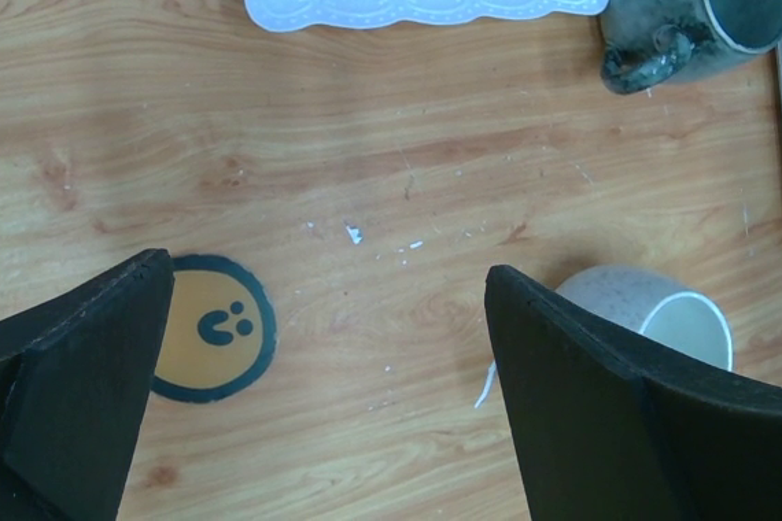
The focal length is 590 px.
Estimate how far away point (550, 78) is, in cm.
40.6
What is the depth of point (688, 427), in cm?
6.4
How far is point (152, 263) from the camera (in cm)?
13.5
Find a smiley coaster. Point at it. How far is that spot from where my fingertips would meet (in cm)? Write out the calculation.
Where the fingertips would meet: pixel (327, 271), depth ≈ 14.9 cm
Smiley coaster: pixel (216, 353), depth ≈ 33.3 cm
Forward = object depth − fingertip depth = 33.3 − 14.9 = 18.4 cm
Right of the fingertips ≈ -6.4 cm
Down from the fingertips ≈ 6.9 cm
Total distance = √(forward² + right² + down²) = √(18.4² + (-6.4)² + 6.9²) = 20.7 cm
